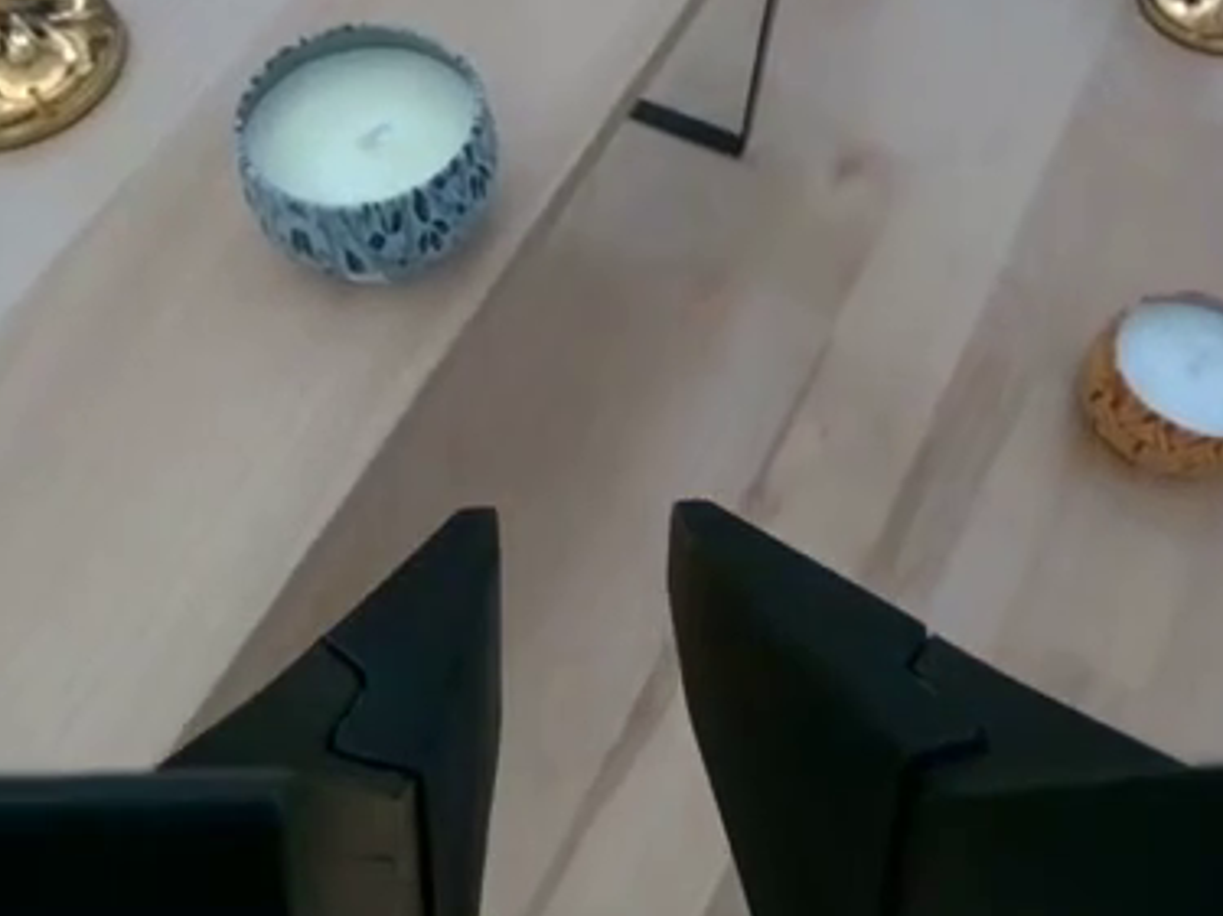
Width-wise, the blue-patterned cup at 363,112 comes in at 6 cm.
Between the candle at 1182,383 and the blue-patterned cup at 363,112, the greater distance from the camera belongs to the candle.
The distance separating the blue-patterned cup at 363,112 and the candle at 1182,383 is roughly 29 cm.
